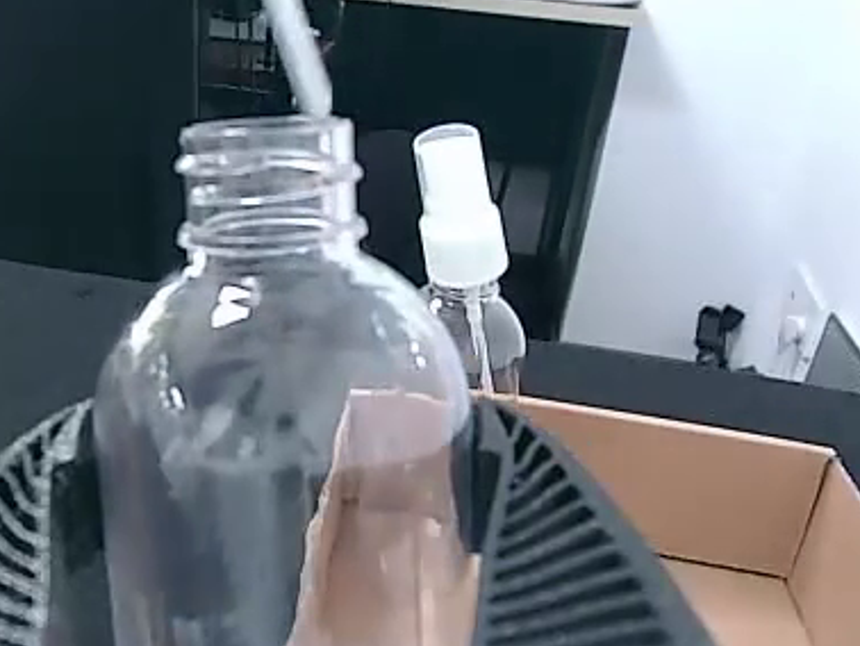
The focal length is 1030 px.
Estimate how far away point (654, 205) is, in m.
1.732
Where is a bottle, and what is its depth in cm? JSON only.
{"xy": [465, 251], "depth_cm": 29.4}
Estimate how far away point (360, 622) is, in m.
0.120
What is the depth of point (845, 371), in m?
1.247
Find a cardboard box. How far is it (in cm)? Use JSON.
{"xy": [767, 537], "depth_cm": 34.2}
